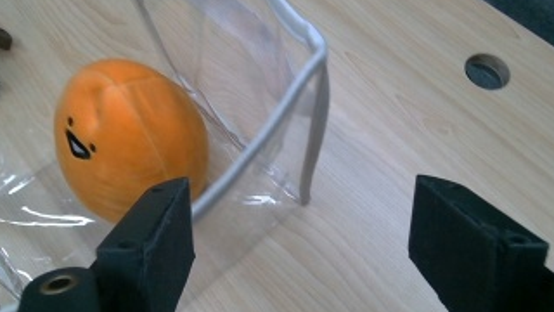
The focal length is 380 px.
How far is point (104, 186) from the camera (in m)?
0.26
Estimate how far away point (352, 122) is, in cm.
38.8
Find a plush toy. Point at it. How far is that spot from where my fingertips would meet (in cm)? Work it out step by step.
Where the fingertips would meet: pixel (301, 196), depth ≈ 11.2 cm
Plush toy: pixel (130, 127), depth ≈ 24.7 cm
Forward = object depth - fingertip depth = 24.7 - 11.2 = 13.5 cm
Right of the fingertips ≈ -10.1 cm
Down from the fingertips ≈ -3.8 cm
Straight-line distance = √(forward² + right² + down²) = √(13.5² + (-10.1)² + (-3.8)²) = 17.3 cm
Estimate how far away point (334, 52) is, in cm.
42.2
